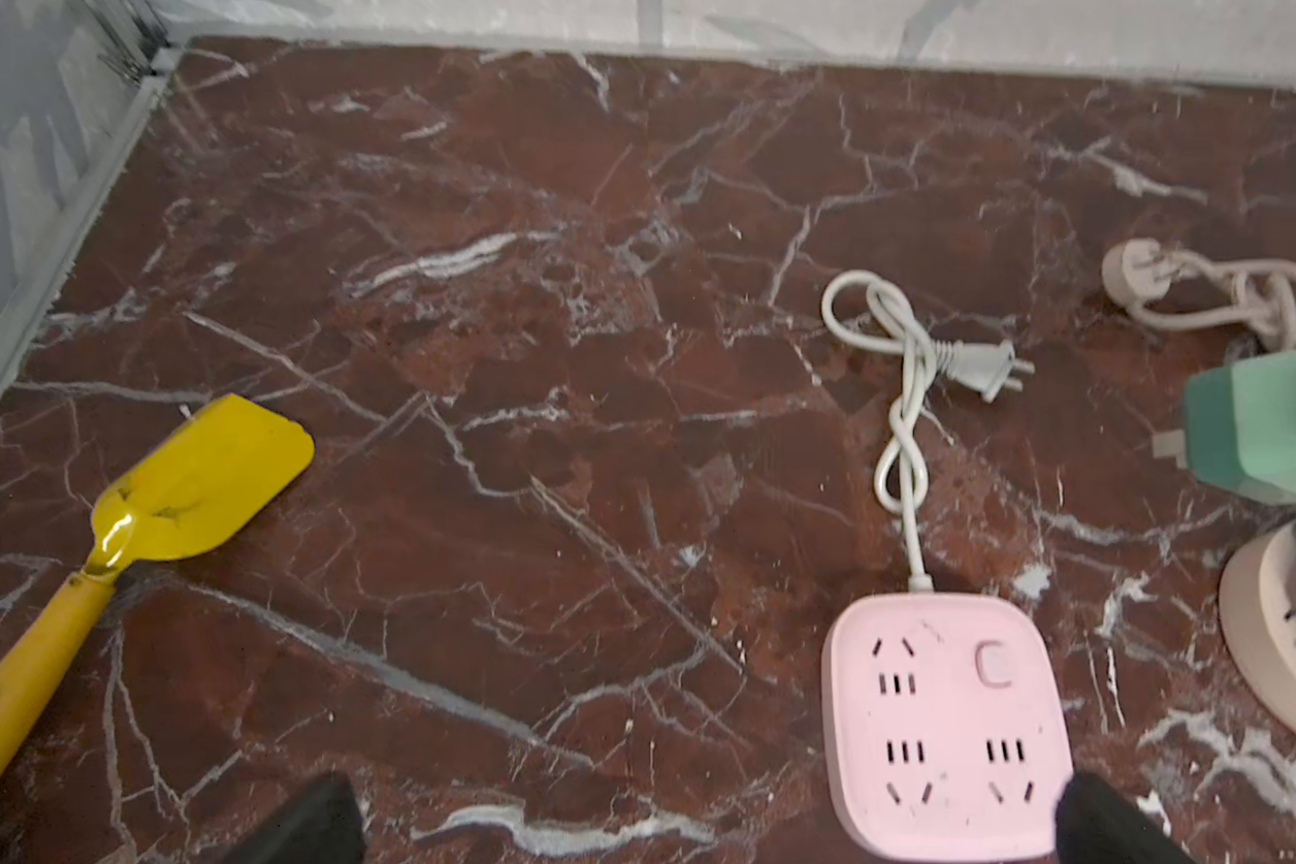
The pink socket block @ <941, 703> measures 10 cm across.
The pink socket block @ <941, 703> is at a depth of 30 cm.
